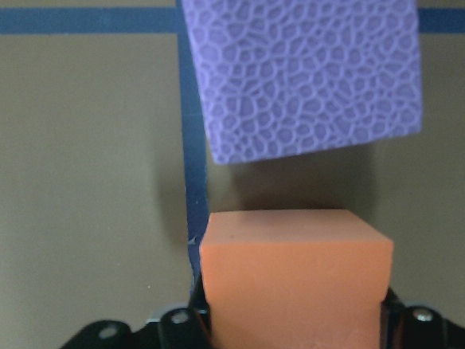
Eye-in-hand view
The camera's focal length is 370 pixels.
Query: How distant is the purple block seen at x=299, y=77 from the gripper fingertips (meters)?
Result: 0.093
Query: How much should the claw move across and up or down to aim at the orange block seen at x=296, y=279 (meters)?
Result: right 0.001, up 0.019
